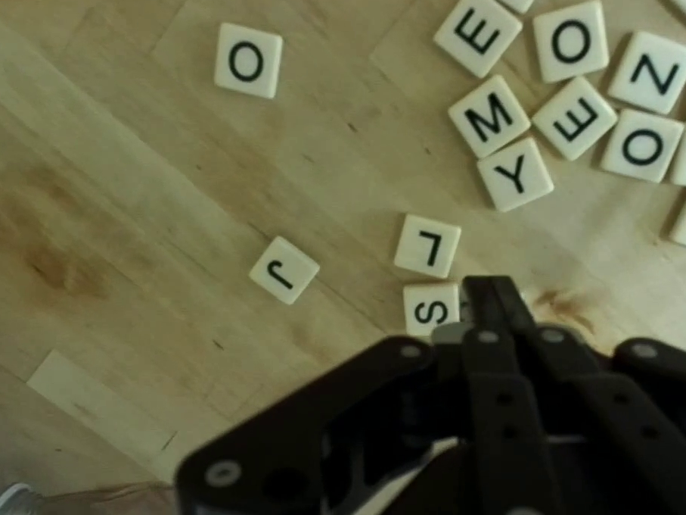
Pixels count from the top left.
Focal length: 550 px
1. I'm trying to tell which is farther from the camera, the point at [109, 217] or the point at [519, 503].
point at [109, 217]
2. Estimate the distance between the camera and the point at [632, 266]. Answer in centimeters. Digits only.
17.8
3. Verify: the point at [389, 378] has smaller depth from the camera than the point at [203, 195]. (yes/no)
Yes.
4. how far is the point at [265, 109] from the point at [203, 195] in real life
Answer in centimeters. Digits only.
3.8
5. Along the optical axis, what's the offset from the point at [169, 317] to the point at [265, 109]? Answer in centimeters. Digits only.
-3.4
